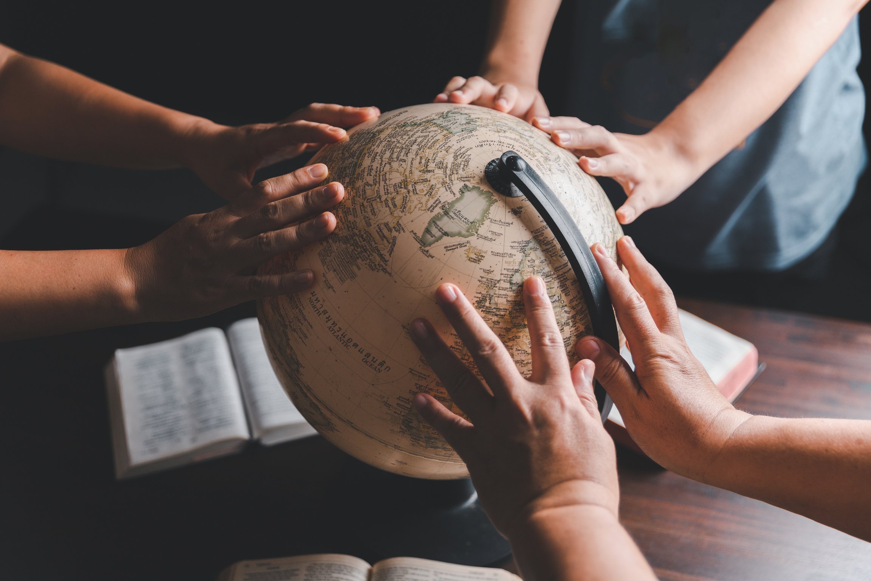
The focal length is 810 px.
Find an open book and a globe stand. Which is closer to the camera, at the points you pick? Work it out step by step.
Open book: pixel (195, 400), depth ≈ 88.5 cm
Globe stand: pixel (418, 518), depth ≈ 78.7 cm
Comparison: 78.7 < 88.5
Closer to the camera: globe stand
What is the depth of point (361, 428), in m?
0.65
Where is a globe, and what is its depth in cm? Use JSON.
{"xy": [404, 266], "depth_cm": 60.6}
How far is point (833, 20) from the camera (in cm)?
88.9
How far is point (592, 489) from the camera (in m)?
0.57
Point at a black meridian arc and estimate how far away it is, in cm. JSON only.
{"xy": [568, 240], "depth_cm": 61.1}
